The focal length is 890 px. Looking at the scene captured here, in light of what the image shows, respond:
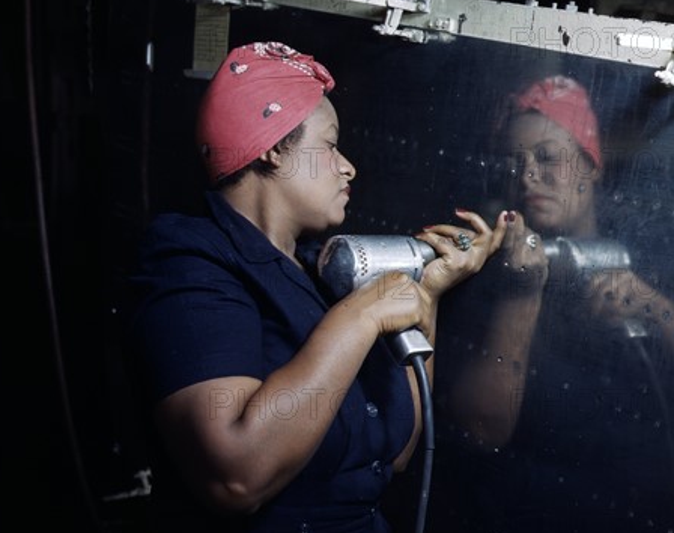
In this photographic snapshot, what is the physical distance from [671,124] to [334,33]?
790mm

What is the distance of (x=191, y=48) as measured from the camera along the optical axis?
2339 millimetres

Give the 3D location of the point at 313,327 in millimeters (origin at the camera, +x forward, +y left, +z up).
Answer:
(1543, 40, -105)

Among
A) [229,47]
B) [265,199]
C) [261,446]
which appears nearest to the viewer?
[261,446]

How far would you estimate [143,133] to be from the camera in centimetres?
263

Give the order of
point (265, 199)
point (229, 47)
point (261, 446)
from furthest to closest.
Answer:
point (229, 47)
point (265, 199)
point (261, 446)

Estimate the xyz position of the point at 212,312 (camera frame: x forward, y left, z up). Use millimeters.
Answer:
(1404, 194, -72)

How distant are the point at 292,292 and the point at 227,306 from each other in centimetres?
17

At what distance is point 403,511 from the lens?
195 cm

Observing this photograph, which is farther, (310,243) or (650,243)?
(310,243)

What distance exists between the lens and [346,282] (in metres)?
1.56

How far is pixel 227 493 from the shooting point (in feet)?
4.49

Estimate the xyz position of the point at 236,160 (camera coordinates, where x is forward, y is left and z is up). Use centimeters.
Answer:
(156, 17, 18)

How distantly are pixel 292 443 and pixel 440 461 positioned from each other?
57cm

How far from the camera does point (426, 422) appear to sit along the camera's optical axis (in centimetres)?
156

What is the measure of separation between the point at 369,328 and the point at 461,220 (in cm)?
36

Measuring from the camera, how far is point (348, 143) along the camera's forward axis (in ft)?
6.28

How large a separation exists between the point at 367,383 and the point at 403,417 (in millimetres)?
96

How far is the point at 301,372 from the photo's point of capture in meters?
1.34

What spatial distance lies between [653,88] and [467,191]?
0.42 metres

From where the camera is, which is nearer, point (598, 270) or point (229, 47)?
point (598, 270)

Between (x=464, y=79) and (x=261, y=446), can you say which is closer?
(x=261, y=446)

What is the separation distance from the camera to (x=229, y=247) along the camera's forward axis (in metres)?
1.52
